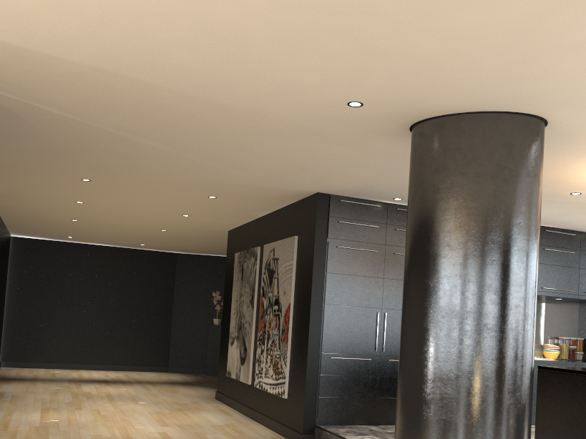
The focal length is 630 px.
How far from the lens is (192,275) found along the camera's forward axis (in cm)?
1447

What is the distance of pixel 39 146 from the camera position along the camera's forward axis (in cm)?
582

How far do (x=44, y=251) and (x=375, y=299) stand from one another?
9.02m

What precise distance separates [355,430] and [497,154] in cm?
356

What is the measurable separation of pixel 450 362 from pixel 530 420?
647 mm

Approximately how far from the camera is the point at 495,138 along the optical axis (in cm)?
410

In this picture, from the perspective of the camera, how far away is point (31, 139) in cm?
560

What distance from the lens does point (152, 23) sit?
328 cm

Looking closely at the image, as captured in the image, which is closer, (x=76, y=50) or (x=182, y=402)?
(x=76, y=50)

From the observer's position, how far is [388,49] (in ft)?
11.0

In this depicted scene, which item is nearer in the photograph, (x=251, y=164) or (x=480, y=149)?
(x=480, y=149)

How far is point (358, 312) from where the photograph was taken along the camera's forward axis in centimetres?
689

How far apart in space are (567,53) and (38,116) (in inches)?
146

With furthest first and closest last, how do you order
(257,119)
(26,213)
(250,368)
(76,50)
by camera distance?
1. (26,213)
2. (250,368)
3. (257,119)
4. (76,50)

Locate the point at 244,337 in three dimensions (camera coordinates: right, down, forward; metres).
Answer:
(-0.68, 1.65, 8.75)

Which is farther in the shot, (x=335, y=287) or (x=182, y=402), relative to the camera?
(x=182, y=402)

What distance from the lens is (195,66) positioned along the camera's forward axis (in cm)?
376

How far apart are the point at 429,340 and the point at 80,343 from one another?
11109 millimetres

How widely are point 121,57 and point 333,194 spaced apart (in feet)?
11.8

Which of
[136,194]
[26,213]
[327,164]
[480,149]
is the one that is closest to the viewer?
[480,149]

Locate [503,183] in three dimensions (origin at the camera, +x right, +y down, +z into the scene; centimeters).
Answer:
(134, -23, 405)

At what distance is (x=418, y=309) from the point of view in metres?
4.14

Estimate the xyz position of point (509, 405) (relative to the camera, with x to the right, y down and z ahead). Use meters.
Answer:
(1.35, 1.16, 3.82)
